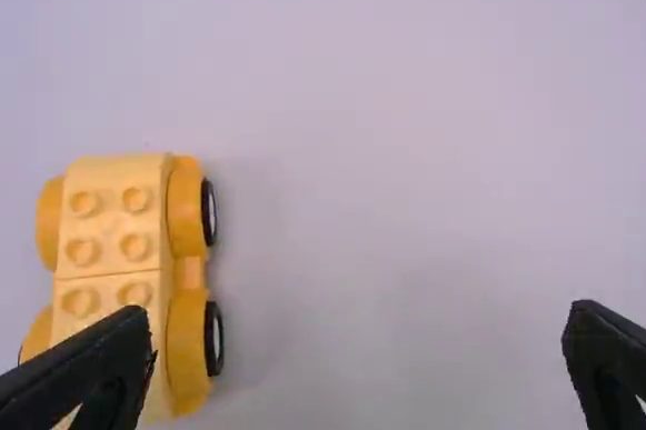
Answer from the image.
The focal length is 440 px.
(1) is the yellow car left of the jaws
Solution: Yes
